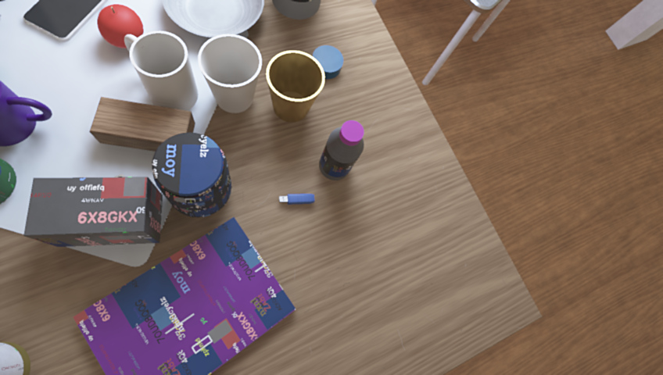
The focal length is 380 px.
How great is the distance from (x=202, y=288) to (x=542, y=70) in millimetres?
1896

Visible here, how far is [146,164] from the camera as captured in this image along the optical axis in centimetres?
55.0

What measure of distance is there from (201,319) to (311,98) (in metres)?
0.33

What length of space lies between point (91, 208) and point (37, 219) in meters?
0.06

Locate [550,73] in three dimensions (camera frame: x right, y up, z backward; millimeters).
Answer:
(1046, 543, -1822)

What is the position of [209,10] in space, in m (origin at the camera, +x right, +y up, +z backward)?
(-0.206, 0.298, -0.643)

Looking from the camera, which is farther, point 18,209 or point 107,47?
point 107,47

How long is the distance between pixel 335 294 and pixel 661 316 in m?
1.69

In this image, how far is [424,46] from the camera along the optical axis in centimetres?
173.5

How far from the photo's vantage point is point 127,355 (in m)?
0.46

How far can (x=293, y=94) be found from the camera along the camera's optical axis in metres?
0.62

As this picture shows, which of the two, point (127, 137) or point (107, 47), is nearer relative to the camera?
point (127, 137)

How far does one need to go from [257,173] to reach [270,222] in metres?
0.08

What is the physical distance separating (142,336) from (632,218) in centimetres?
193.9

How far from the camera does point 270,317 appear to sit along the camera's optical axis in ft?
1.66

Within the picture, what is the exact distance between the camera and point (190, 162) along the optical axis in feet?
1.50

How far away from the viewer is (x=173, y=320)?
19.03 inches

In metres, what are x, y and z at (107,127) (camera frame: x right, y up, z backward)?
(-0.303, 0.081, -0.516)

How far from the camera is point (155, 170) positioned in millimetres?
448

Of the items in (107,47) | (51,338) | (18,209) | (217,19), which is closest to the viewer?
(51,338)

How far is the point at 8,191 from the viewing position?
1.621 feet

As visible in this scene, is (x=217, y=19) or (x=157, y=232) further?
(x=217, y=19)

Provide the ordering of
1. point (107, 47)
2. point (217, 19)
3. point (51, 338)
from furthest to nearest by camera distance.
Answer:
point (217, 19) → point (107, 47) → point (51, 338)
